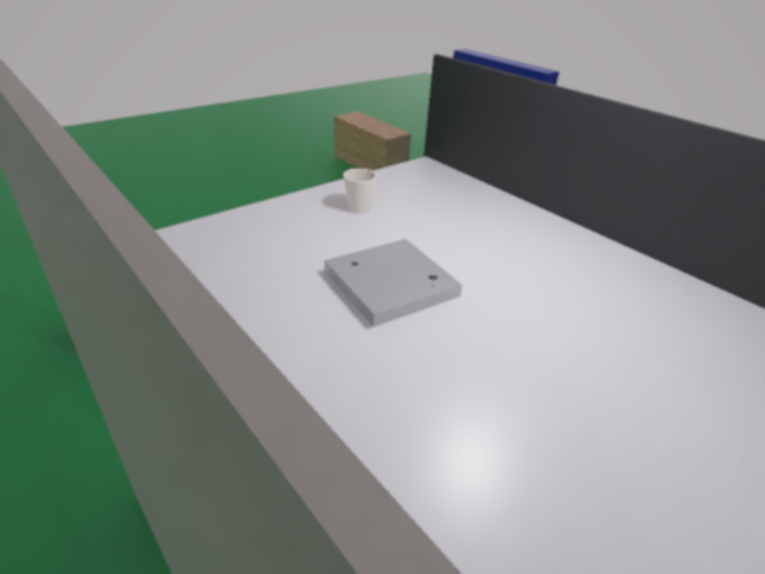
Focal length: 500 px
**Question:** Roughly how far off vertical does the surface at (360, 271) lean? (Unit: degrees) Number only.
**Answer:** 88

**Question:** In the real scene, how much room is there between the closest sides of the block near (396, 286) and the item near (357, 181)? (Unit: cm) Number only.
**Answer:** 20.2

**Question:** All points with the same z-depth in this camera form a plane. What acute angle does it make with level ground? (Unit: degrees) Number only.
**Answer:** 55

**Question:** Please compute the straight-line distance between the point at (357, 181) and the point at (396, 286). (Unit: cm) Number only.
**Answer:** 38.3

